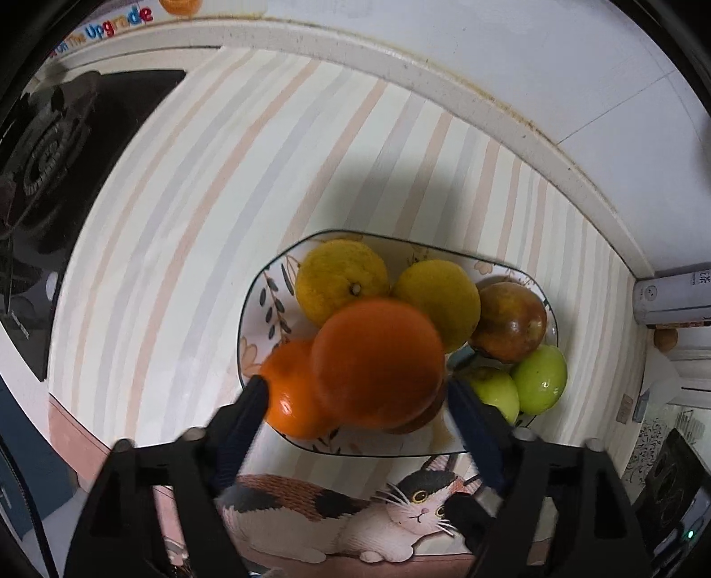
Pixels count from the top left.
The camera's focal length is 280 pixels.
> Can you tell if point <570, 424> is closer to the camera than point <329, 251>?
no
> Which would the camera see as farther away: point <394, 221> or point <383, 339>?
point <394, 221>
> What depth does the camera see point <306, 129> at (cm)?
~22 cm
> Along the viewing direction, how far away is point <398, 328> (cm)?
~12 cm
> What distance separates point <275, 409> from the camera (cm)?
~14 cm
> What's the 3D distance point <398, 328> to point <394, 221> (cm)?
~13 cm
